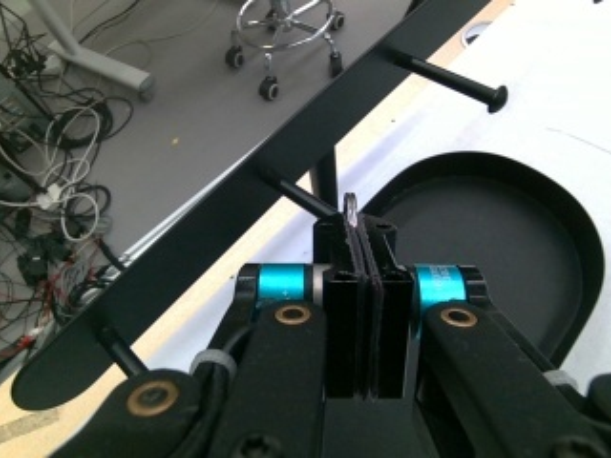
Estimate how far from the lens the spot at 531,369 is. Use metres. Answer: 0.058 m.
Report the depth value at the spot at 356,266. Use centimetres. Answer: 8.8 cm.
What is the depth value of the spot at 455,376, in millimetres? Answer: 60 mm.
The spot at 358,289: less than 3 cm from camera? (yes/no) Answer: No.
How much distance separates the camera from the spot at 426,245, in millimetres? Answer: 311 mm.
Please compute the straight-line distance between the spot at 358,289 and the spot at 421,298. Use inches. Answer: 0.5 in.
